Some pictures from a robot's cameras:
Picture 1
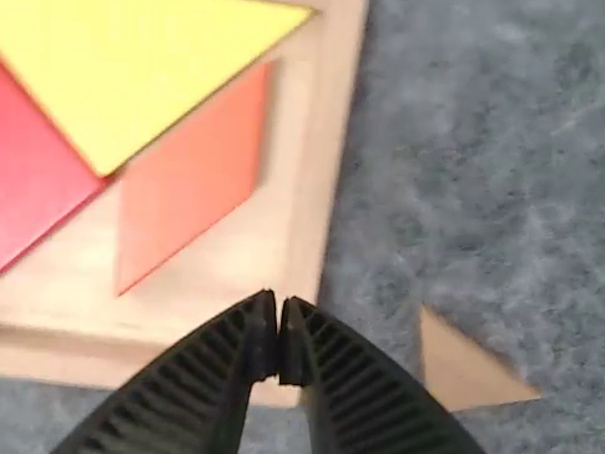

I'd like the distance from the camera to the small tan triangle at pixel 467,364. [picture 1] 0.171 metres.
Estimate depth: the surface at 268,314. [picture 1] 0.125 metres.
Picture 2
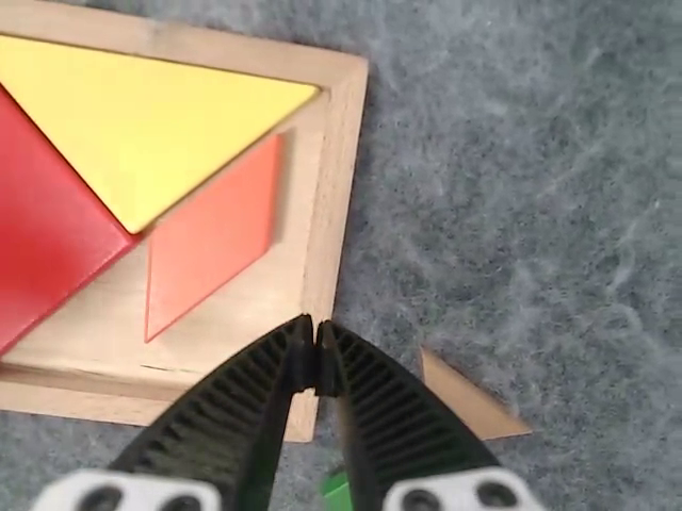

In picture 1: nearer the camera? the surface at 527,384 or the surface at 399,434 The surface at 399,434.
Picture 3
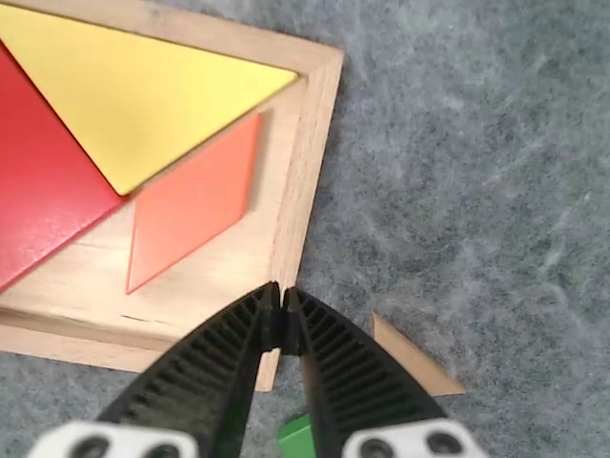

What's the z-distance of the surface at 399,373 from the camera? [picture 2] 0.110 metres.
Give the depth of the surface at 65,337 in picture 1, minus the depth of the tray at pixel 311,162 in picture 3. 0.027 metres.
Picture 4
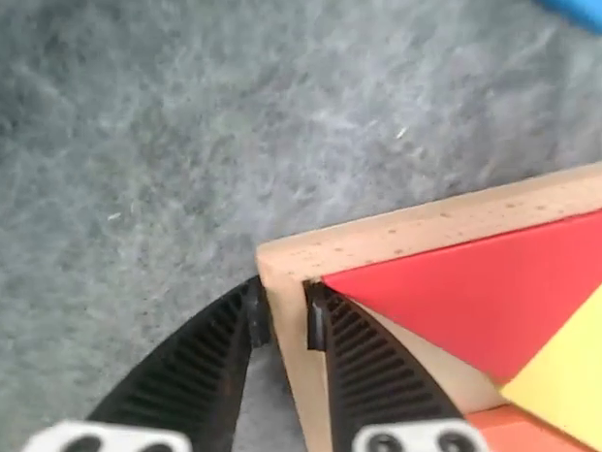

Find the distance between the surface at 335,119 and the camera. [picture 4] 0.111 metres.
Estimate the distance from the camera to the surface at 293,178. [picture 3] 0.151 metres.
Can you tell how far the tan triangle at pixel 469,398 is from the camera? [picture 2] 0.163 metres.
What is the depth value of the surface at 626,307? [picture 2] 0.166 metres.
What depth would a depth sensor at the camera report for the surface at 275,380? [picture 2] 0.106 metres.
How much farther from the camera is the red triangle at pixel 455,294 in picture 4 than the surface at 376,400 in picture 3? 0.040 metres.
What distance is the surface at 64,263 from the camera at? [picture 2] 0.151 metres.
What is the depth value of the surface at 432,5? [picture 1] 0.154 metres.
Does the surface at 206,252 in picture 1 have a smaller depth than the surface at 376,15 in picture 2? No.
